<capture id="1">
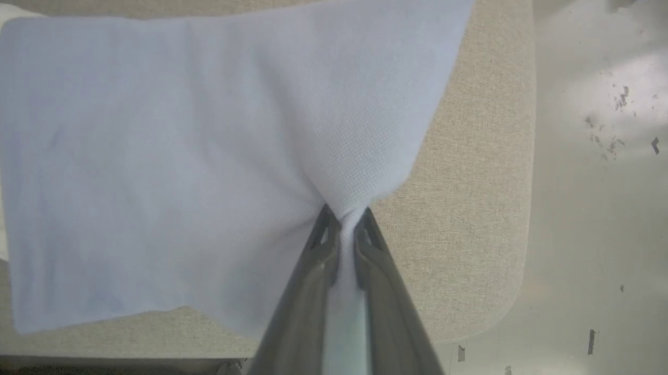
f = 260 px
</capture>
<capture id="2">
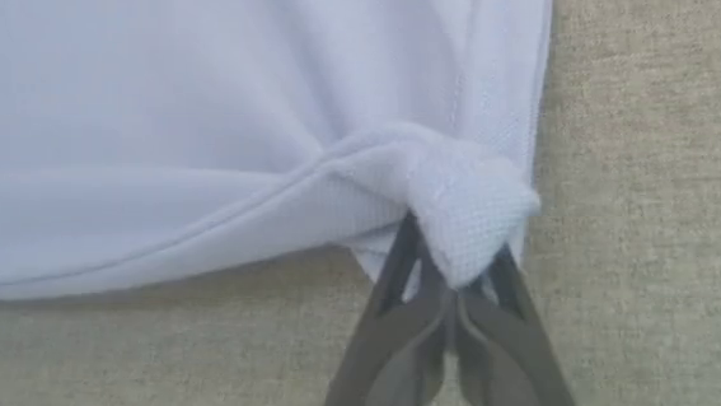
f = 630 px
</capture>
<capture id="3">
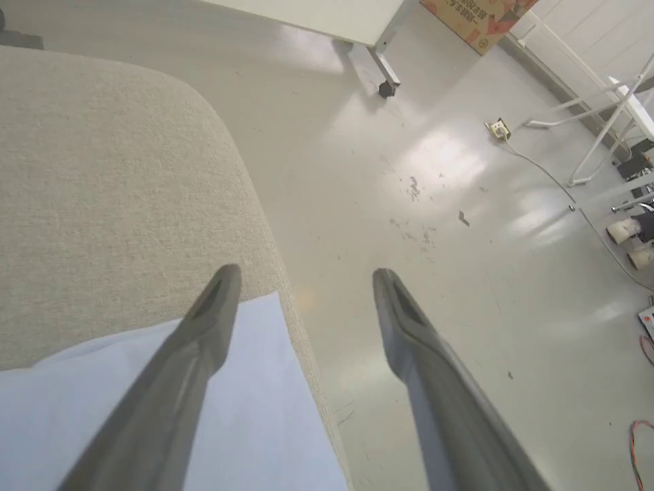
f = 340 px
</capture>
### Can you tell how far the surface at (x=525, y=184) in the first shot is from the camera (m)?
0.240 m

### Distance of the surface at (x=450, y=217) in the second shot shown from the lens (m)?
0.090 m

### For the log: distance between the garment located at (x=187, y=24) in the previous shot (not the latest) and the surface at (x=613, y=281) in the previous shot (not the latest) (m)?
0.157 m

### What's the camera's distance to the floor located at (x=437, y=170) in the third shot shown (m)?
1.180 m

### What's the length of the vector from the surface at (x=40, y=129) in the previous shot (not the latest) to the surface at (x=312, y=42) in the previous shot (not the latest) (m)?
0.107 m

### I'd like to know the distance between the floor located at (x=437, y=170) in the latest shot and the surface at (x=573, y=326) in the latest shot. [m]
0.676 m

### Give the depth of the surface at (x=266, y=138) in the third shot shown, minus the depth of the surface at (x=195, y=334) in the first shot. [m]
0.678 m

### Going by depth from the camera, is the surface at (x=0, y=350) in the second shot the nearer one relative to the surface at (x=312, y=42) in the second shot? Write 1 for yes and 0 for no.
0

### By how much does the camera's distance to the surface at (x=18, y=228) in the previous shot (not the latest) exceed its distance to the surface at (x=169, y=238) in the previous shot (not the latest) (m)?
0.029 m

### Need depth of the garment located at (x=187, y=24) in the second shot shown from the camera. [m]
0.212 m

